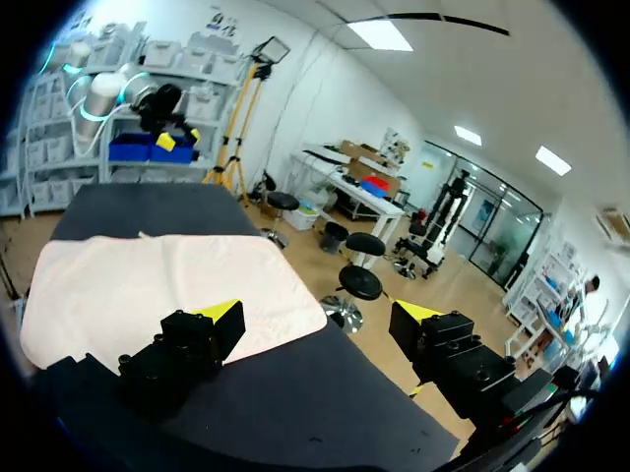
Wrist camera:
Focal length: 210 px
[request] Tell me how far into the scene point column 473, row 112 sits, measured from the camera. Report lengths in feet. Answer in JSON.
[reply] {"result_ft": 6.4}
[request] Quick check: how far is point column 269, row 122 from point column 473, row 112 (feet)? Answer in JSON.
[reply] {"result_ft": 9.1}
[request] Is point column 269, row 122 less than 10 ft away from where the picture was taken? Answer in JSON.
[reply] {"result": true}
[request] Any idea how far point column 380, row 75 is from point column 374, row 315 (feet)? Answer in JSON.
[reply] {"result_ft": 10.6}
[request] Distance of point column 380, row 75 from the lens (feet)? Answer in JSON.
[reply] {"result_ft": 7.9}
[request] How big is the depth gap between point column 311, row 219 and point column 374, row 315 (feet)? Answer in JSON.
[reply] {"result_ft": 2.3}
